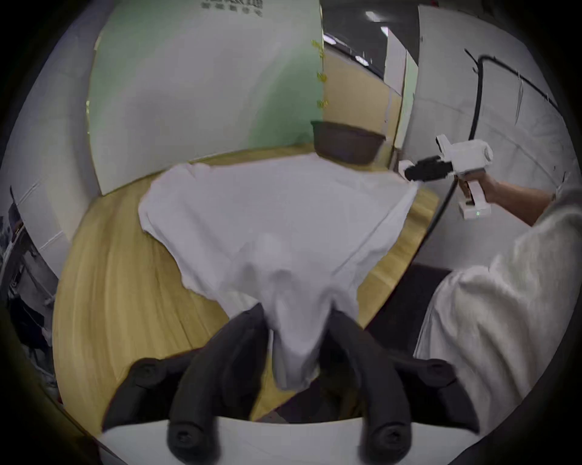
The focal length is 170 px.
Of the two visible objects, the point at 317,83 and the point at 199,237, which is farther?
the point at 317,83

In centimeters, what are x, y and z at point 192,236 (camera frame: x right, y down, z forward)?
(-15.2, 0.5, 24.0)

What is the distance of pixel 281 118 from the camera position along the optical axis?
0.781 m

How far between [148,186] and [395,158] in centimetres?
119.9

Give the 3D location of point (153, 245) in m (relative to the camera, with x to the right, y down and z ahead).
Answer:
(-0.234, 0.020, 0.233)

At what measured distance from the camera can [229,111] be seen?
0.598 metres

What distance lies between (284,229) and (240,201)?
11.4cm

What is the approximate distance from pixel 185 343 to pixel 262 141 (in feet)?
2.848

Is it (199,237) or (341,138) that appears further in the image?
(341,138)

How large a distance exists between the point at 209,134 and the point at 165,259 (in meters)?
0.614

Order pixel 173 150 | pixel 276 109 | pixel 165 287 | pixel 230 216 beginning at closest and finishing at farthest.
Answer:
pixel 165 287 → pixel 230 216 → pixel 173 150 → pixel 276 109

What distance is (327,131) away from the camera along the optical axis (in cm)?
57.4

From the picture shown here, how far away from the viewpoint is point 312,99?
84.0 cm

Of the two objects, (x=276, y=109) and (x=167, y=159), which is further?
(x=276, y=109)

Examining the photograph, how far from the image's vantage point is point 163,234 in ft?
0.778

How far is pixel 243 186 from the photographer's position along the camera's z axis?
367 mm

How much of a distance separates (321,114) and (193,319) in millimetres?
1203

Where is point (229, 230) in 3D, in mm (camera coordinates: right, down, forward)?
(-97, -5, 261)

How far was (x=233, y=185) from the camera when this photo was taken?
368 mm

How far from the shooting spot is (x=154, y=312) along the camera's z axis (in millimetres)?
150

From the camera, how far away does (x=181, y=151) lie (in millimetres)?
557

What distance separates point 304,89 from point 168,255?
1.053 meters

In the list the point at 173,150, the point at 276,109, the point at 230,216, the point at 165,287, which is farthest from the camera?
the point at 276,109
